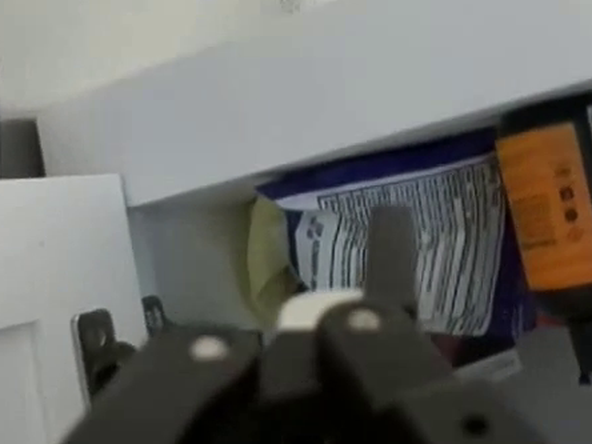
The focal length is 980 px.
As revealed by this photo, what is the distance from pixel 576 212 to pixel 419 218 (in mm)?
67

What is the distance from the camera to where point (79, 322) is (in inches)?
16.03

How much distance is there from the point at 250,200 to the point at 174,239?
0.05 m

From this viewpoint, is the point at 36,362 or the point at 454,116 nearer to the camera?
the point at 454,116

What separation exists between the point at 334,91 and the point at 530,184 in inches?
3.28

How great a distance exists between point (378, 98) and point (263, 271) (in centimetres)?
18.1

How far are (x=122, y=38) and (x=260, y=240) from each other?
146 millimetres

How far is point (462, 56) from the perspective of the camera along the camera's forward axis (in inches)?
13.37

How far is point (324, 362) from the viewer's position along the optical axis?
12.0 centimetres

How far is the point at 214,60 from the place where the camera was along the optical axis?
0.42m

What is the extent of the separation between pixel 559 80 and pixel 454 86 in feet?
0.13

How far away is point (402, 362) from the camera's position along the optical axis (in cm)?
11.4

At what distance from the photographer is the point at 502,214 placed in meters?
0.38

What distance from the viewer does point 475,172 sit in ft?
1.22

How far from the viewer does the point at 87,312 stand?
41.4 centimetres

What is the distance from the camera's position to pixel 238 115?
1.330 ft

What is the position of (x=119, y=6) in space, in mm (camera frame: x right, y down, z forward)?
(-100, -124, 567)

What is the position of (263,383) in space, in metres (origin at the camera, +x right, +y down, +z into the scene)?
(-0.004, 0.019, 0.121)

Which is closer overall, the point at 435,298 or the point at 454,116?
the point at 454,116

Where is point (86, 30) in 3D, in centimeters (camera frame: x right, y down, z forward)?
(-11.3, -10.5, 53.9)
